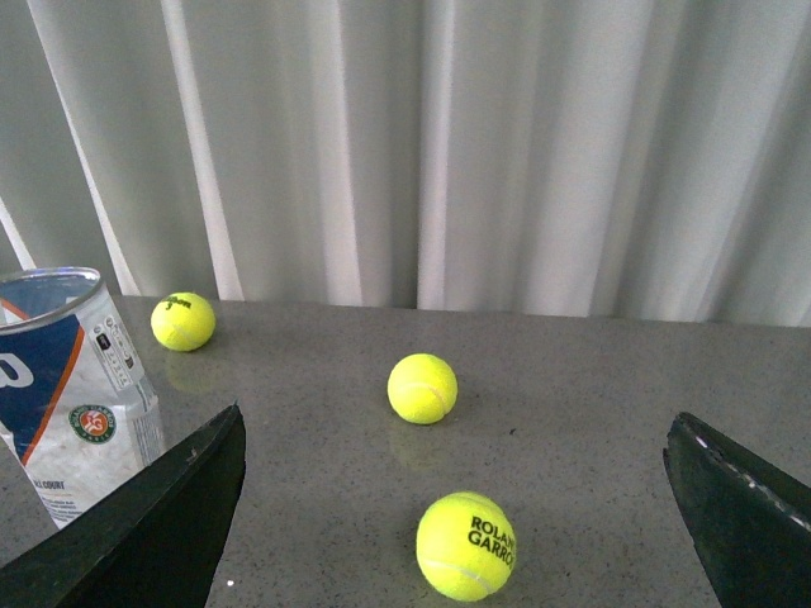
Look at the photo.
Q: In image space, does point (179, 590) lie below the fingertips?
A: Yes.
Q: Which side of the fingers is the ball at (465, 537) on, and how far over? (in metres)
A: 0.029 metres to the right.
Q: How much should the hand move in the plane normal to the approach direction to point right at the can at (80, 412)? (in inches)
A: 7.0 inches to the left and 4.2 inches down.
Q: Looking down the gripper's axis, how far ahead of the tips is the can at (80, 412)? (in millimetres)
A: Approximately 123 millimetres.
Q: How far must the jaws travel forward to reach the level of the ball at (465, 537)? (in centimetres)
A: Approximately 12.5 centimetres.
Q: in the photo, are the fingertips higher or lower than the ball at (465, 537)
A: Higher.
